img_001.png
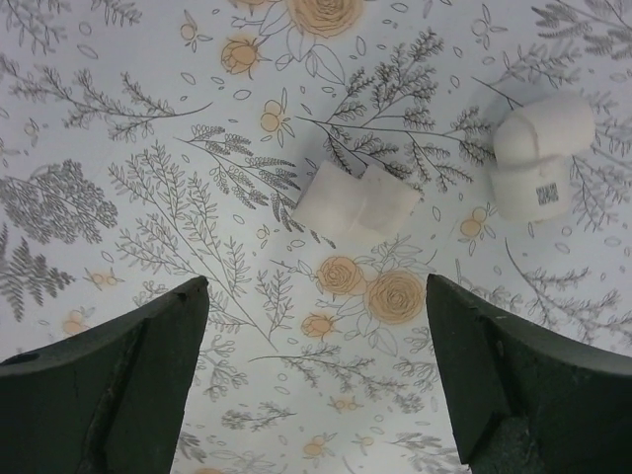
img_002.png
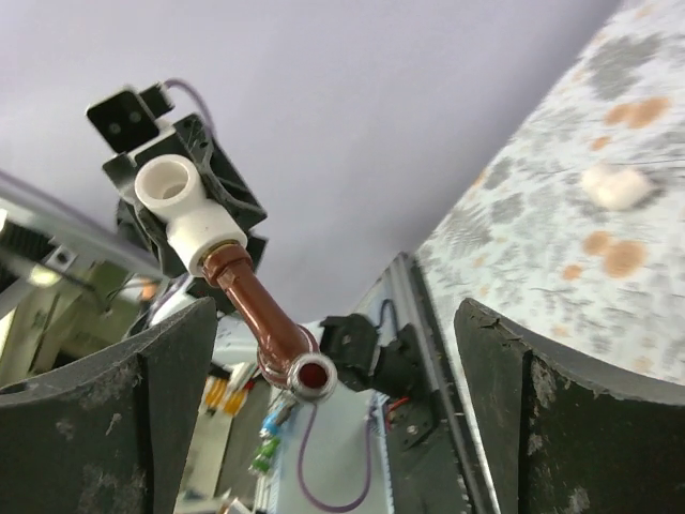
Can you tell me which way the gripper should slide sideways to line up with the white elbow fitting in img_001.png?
Right.

